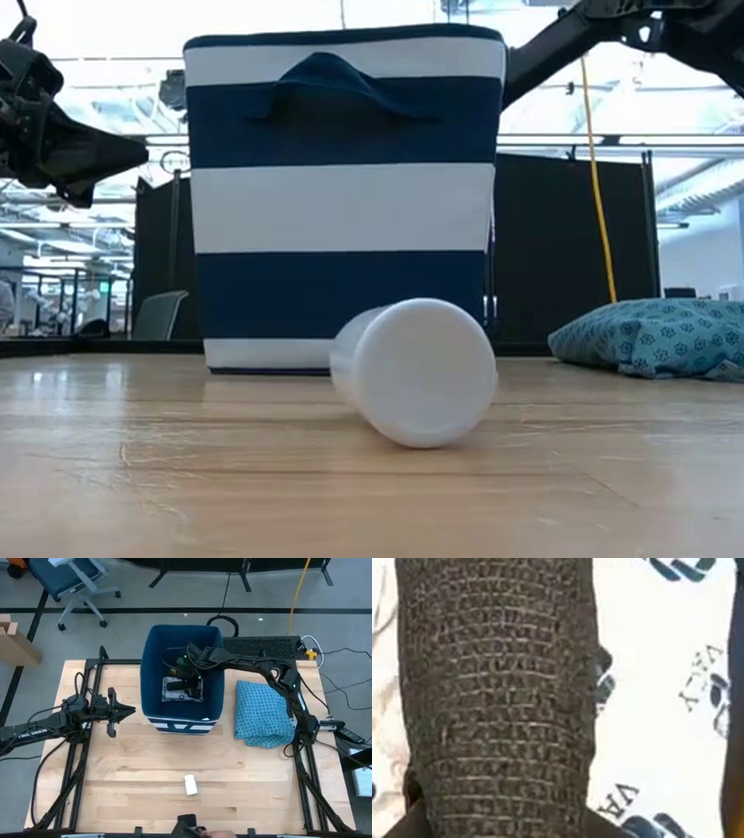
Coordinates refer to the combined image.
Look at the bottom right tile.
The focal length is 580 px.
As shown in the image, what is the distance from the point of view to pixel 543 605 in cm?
9.2

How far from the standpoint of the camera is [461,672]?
0.281 feet

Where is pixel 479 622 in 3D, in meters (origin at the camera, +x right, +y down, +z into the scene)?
(-0.012, -0.011, 0.088)

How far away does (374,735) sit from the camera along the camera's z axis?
0.123 metres

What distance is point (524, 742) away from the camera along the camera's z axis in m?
0.082

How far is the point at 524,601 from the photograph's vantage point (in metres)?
0.090

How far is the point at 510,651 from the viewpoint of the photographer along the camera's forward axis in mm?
87

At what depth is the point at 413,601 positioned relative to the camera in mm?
93

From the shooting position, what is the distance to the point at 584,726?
0.297 ft

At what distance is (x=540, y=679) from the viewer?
0.086 meters
